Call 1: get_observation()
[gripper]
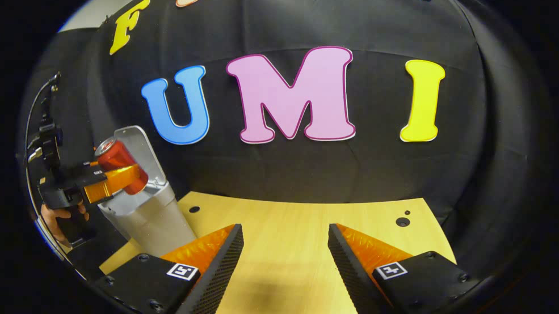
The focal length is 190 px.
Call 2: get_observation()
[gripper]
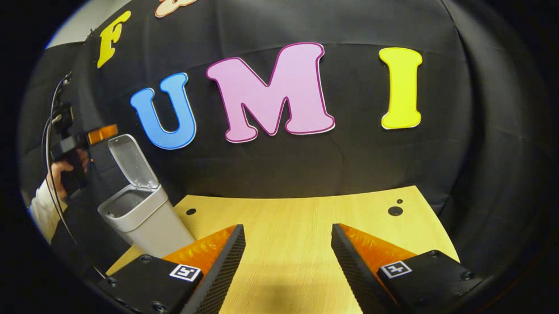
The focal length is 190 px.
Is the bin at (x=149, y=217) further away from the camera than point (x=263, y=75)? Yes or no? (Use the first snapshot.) no
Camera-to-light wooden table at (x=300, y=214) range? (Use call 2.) 24.5 in
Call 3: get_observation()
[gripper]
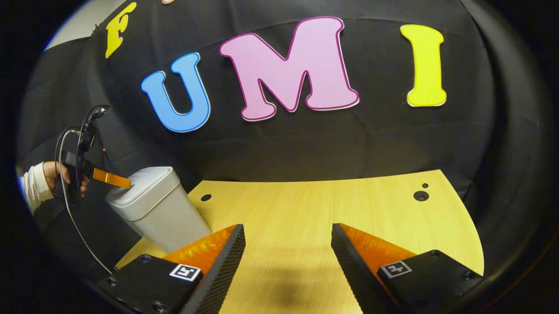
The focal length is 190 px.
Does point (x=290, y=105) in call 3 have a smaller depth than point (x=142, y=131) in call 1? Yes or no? no
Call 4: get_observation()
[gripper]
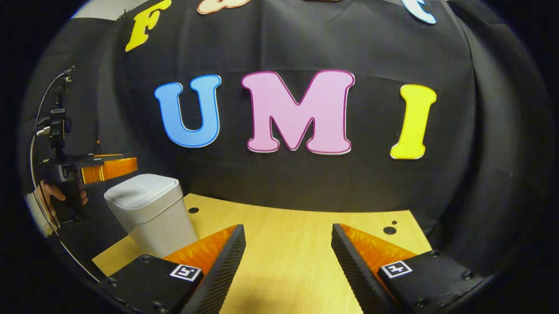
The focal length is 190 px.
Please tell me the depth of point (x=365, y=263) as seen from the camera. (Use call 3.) 3.2 in
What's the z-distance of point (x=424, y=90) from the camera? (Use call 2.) 15.9 in
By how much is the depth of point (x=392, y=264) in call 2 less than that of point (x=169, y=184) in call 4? 15.2 in
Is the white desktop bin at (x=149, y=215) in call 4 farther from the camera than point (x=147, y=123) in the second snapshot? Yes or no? no
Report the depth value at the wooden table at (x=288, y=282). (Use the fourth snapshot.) 15.4 in
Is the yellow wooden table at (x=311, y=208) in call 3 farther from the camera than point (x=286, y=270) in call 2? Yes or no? yes
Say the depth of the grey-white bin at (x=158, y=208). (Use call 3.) 14.5 in
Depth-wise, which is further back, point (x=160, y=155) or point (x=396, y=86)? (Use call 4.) point (x=160, y=155)
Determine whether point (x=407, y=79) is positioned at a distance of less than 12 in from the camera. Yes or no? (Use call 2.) no
